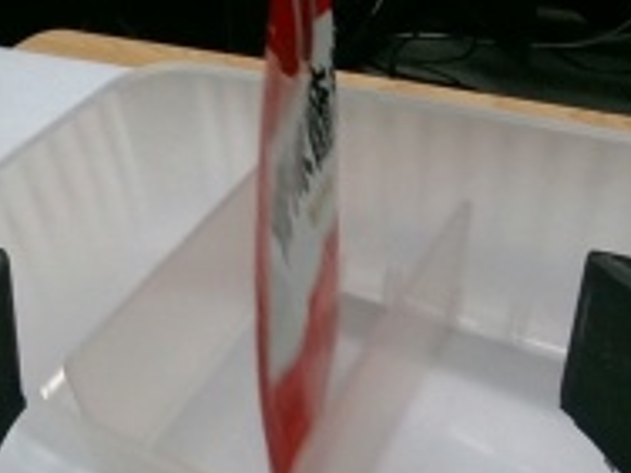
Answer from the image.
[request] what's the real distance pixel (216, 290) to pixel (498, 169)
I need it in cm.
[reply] 10.8 centimetres
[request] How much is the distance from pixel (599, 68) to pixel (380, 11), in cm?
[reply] 54.4 centimetres
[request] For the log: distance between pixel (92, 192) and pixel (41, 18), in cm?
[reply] 133.1 centimetres
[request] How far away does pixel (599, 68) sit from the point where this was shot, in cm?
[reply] 184.1 centimetres
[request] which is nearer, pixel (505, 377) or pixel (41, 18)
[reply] pixel (505, 377)
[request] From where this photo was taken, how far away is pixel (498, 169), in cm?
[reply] 25.9 centimetres
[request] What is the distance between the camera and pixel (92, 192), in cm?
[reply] 28.5 centimetres
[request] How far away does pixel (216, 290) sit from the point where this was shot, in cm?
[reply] 27.1 centimetres
